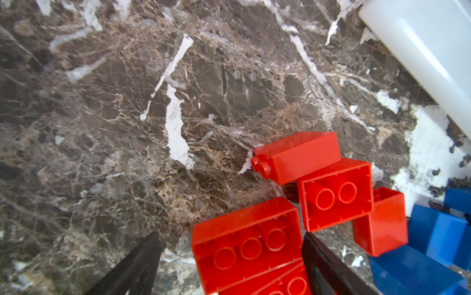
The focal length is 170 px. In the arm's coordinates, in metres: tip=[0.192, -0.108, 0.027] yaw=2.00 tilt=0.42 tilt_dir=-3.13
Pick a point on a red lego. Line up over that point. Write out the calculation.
Red lego: at (287, 159)
Where the gripper would land: (227, 239)
Error right in the picture ≈ 0.030 m
Error up in the picture ≈ 0.046 m
Picture right, in the arm's axes = (cos(yaw), sin(yaw)) = (cos(2.00), sin(2.00)) = (-0.416, 0.909)
Picture up, in the arm's axes = (-sin(yaw), cos(yaw)) = (-0.909, -0.416)
Move = error right × picture right + error up × picture up = 0.030 × (-0.416, 0.909) + 0.046 × (-0.909, -0.416) = (-0.054, 0.008) m
Target = tip + move = (0.192, -0.108) + (-0.054, 0.008) = (0.138, -0.100) m
Length of the move = √((-0.054)² + 0.008²) = 0.055 m
Lined up before the move (within 0.02 m)? 0.055 ≥ 0.02, so no
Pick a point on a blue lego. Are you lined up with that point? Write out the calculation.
Blue lego: at (408, 272)
Where the gripper would land: (227, 239)
Error right in the picture ≈ 0.135 m
Error up in the picture ≈ -0.037 m
Picture right, in the arm's axes = (cos(yaw), sin(yaw)) = (cos(2.00), sin(2.00)) = (-0.416, 0.909)
Picture up, in the arm's axes = (-sin(yaw), cos(yaw)) = (-0.909, -0.416)
Move = error right × picture right + error up × picture up = 0.135 × (-0.416, 0.909) + (-0.037) × (-0.909, -0.416) = (-0.023, 0.138) m
Target = tip + move = (0.192, -0.108) + (-0.023, 0.138) = (0.169, 0.030) m
Length of the move = √((-0.023)² + 0.138²) = 0.140 m
Lined up (within 0.02 m)? 0.140 ≥ 0.02, so no
